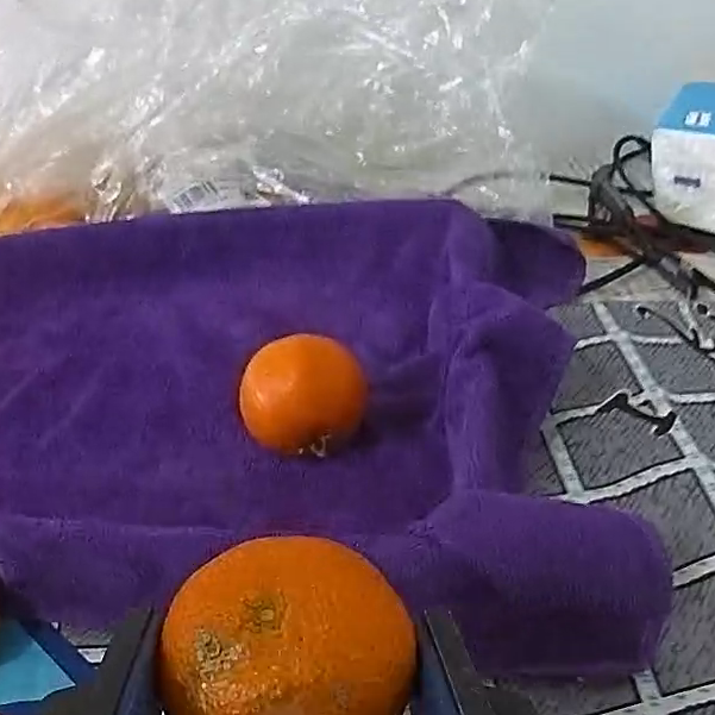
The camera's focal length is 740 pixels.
If the oval orange fruit at <302, 387> were perfectly sharp in this shot, would any blur on the bigger orange at <288, 650> come from it being behind the focus or in front of the focus? -> in front of the focus
After mirroring the image top-to-bottom, which would appear higher, the oval orange fruit at <302, 387> or the bigger orange at <288, 650>? -> the bigger orange
